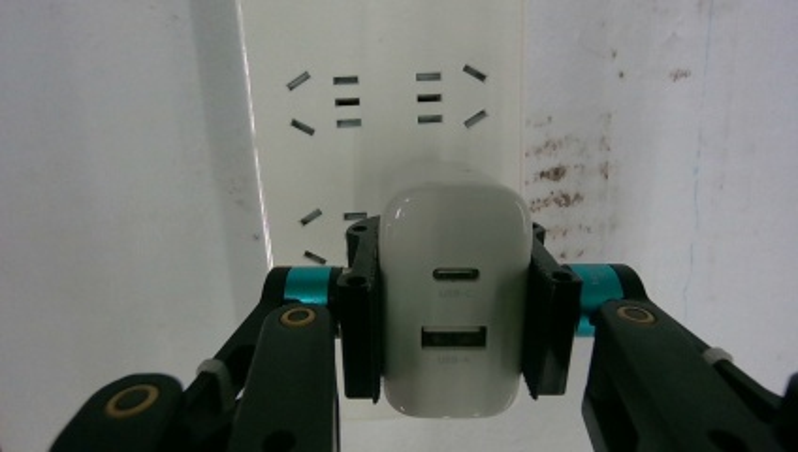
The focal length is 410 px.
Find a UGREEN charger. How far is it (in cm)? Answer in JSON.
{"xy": [456, 223], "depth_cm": 8.1}
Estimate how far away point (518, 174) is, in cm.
13.2
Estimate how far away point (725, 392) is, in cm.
5.3
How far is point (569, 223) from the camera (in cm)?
16.6
